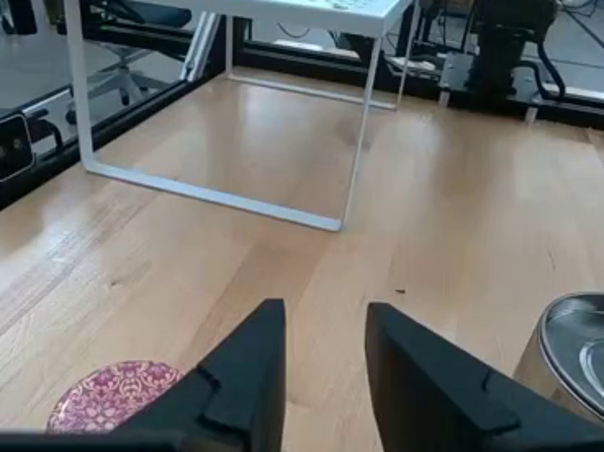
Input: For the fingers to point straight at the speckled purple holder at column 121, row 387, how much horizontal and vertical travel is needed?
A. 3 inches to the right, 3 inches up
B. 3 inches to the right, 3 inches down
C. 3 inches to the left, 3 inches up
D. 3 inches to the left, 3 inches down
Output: D.
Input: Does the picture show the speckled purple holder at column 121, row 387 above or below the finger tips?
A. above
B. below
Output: B.
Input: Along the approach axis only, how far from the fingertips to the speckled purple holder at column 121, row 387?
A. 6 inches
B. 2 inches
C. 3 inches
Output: C.
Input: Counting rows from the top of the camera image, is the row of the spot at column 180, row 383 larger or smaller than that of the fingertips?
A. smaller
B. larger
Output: B.
